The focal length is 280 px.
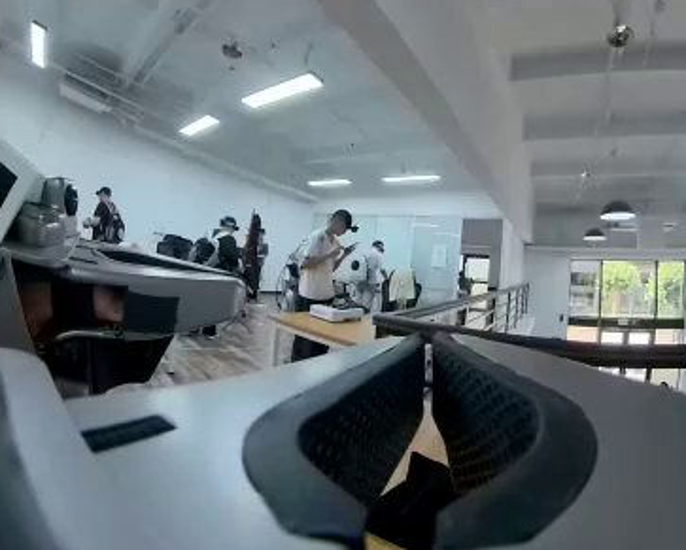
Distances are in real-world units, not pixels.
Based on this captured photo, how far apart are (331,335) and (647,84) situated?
4506 millimetres

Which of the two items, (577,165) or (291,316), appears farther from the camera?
(577,165)

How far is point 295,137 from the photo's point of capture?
5.760m

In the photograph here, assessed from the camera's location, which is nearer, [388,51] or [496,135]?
[388,51]

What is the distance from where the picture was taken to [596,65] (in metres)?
1.735

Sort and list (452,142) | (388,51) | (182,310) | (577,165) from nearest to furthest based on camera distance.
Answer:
(182,310) → (388,51) → (452,142) → (577,165)

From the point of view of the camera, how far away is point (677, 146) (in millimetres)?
2276

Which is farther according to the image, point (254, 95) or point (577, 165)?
point (577, 165)

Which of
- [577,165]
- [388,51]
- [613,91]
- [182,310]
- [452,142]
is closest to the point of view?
[182,310]

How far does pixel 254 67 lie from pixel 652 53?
17.199 ft

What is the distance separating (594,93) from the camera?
87.62 inches

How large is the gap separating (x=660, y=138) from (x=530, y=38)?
308.3 cm

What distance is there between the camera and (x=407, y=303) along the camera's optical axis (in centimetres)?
357.6

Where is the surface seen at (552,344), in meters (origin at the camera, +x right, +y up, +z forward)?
(0.691, -0.284, 0.830)

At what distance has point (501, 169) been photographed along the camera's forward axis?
8.340 ft

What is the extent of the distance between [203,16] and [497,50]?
132.01 inches

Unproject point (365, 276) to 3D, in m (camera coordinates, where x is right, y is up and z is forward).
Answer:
(0.351, -0.035, 4.640)

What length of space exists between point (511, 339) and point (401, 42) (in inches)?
50.60

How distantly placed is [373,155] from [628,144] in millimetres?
5108

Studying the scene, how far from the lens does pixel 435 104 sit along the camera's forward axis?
135.1 centimetres

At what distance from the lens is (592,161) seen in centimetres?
365.9

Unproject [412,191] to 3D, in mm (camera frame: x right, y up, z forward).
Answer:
(1479, 1789, 5919)

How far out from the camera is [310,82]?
2.414 metres
